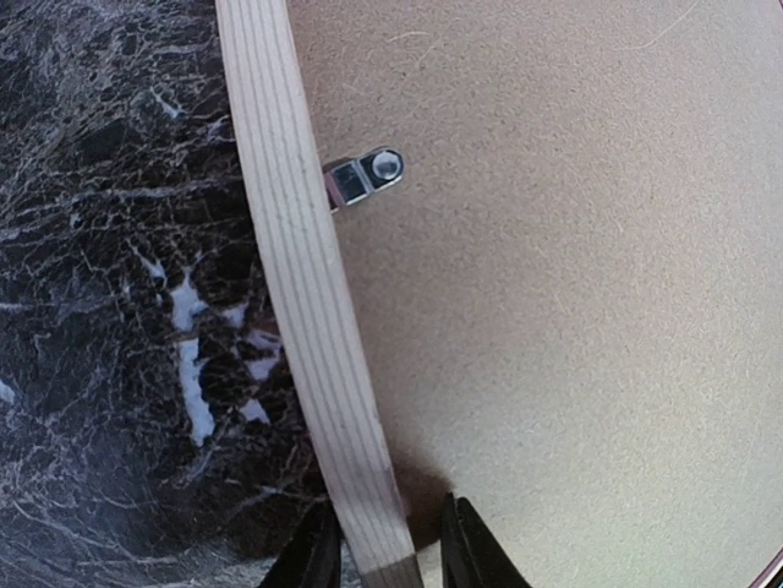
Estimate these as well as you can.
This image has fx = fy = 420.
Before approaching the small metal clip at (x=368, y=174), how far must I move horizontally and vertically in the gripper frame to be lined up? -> Shift 5 millimetres to the left and 75 millimetres up.
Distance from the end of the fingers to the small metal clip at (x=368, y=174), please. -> Distance is 81 millimetres.
